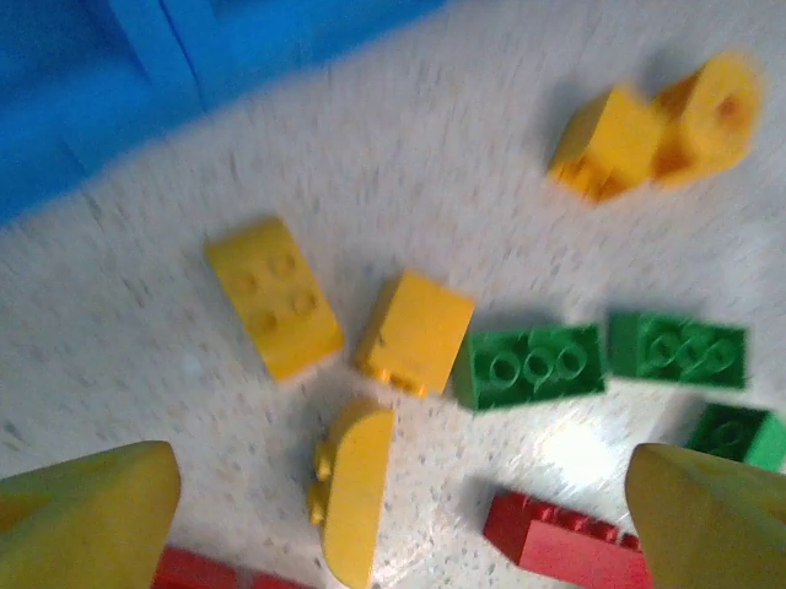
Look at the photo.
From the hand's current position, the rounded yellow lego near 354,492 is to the left.
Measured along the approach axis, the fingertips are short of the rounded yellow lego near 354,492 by 5 cm.
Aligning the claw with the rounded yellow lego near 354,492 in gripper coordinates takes 2 cm left and 7 cm down.
